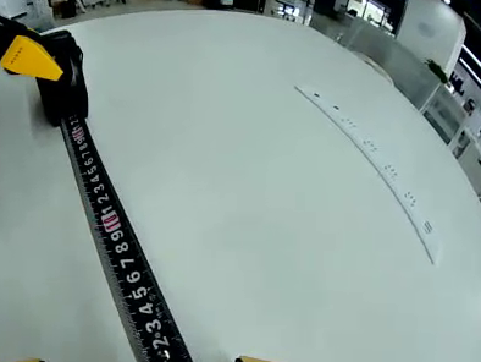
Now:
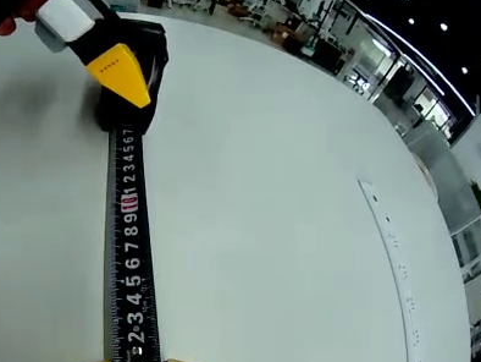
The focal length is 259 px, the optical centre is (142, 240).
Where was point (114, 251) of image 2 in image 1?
[92, 207]
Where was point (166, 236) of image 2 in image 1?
[133, 185]
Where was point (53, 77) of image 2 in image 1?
[5, 107]
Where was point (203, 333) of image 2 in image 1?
[189, 247]
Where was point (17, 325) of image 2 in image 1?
[34, 295]
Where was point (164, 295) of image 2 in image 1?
[145, 228]
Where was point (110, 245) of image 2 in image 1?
[88, 205]
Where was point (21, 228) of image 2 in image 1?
[16, 222]
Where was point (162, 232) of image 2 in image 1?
[129, 183]
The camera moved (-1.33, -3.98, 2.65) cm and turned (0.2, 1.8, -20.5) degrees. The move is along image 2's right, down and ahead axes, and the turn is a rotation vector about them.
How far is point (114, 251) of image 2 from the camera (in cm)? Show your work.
Same point in image 1: (92, 207)
Lens distortion: small
Without the rotation = (92, 207) rotated by (-0.2, -1.8, 20.5) degrees = (98, 191)
Parallax in y = 191 − 251 = -60 px
Pixels from centre = 191 − 240 = -49 px
Depth = (focal length × move down − pixels from centre × move ahead) ÷ parallax = (259 × (-3.98) − (-49) × 2.65) ÷ (-60) = (-1030.82 − (-129.85)) ÷ (-60) = -900.97 ÷ (-60) = 15.0 cm
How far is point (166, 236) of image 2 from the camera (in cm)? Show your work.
Same point in image 1: (133, 185)
Lens distortion: small
Without the rotation = (133, 185) rotated by (-0.2, -1.8, 20.5) degrees = (145, 185)
Parallax in y = 185 − 236 = -51 px
Pixels from centre = 185 − 240 = -55 px
Depth = (focal length × move down − pixels from centre × move ahead) ÷ parallax = (259 × (-3.98) − (-55) × 2.65) ÷ (-51) = (-1030.82 − (-145.75)) ÷ (-51) = -885.07 ÷ (-51) = 17.4 cm
